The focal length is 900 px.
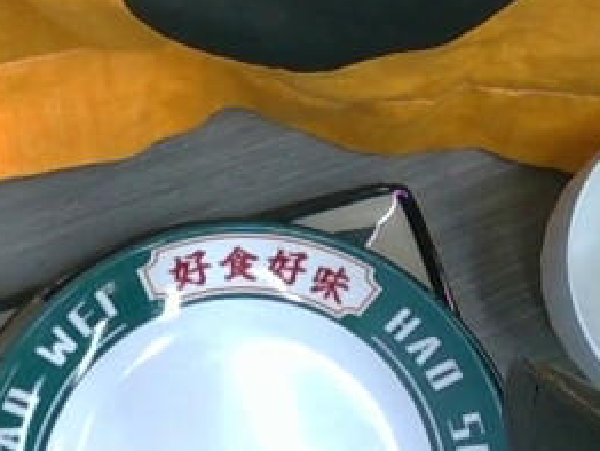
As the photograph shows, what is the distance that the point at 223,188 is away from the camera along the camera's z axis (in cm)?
36.8

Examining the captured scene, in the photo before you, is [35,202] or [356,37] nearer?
[356,37]

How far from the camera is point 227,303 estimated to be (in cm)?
33.1

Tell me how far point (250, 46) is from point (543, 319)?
7.27 inches

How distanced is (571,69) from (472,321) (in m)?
0.11

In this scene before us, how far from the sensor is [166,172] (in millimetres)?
364

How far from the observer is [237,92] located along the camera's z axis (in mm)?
356

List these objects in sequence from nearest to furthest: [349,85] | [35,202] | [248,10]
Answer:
[248,10] → [349,85] → [35,202]

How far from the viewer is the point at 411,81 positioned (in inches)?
12.99

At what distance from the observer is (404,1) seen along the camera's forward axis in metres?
0.28

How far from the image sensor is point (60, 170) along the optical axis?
35.5 centimetres

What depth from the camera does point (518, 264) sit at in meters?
0.39

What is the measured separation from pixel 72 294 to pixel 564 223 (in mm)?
179

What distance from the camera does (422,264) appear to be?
36.2cm

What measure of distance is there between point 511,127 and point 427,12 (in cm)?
9.9

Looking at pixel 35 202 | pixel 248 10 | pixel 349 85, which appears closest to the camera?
pixel 248 10

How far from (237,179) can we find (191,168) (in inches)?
0.76

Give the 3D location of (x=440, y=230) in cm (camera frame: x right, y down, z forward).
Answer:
(5.9, 0.2, 38.5)

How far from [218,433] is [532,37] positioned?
183 millimetres

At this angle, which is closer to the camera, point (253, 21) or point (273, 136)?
point (253, 21)

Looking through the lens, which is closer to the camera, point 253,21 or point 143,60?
point 253,21

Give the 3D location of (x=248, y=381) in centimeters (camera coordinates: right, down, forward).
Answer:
(-1.9, 5.8, 33.3)

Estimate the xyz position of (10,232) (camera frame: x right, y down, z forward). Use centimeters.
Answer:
(-11.4, 0.3, 34.8)
